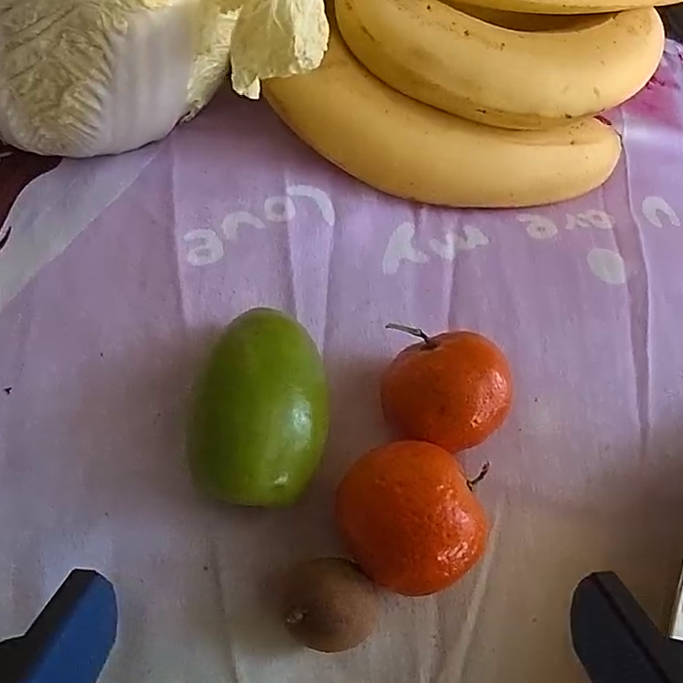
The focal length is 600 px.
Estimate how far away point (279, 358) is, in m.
0.149
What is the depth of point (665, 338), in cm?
20.2
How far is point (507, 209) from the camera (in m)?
0.220
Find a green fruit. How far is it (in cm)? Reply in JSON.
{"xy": [257, 413], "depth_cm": 14.1}
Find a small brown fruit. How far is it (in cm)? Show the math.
Position in the image: (329, 598)
Opposite edges: (283, 604), (378, 604)
Size in pixels = 378 − 283 = 95 px
Actual size ≈ 2.3 cm
Distance from the camera = focal length × actual size / size in pixels = 600 × 2.3 / 95 = 14.5 cm
